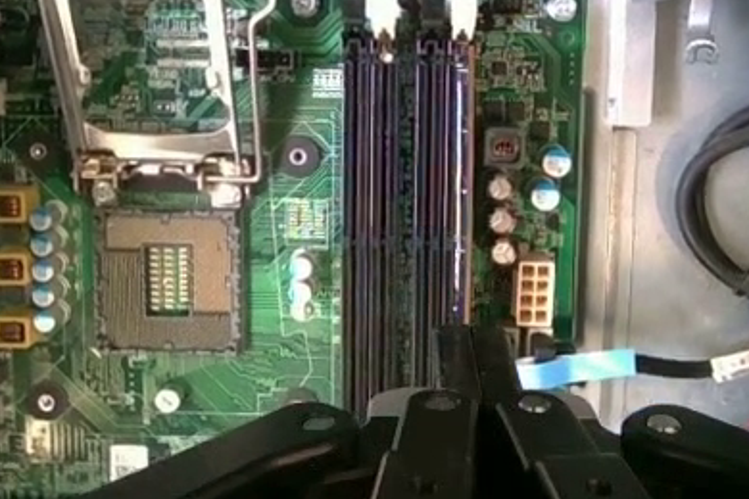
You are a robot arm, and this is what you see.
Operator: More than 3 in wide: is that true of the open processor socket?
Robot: No
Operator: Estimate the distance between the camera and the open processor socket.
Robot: 8.7 in
